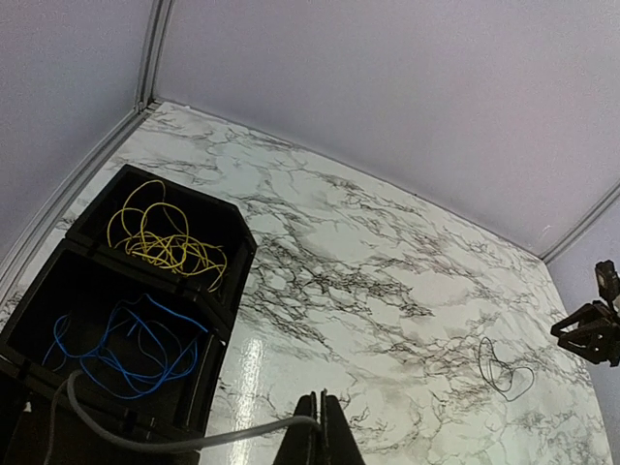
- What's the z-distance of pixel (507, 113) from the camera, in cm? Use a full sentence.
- Pixel (507, 113) appears at a camera distance of 58.6 centimeters.
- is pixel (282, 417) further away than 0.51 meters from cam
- Nope
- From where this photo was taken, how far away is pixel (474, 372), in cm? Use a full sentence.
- From the lens, pixel (474, 372) is about 43.7 centimeters away.
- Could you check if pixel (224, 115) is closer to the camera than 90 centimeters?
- Yep
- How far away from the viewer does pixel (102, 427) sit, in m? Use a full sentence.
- From where the picture was taken, pixel (102, 427) is about 0.162 meters away.
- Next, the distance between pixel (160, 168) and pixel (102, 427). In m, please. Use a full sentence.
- The real-world distance between pixel (160, 168) and pixel (102, 427) is approximately 0.381 meters.
